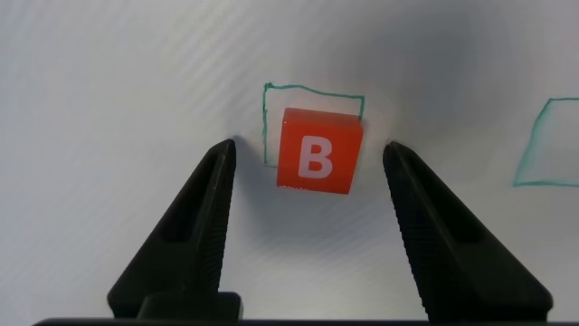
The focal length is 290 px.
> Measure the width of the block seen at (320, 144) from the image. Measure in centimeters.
2.9
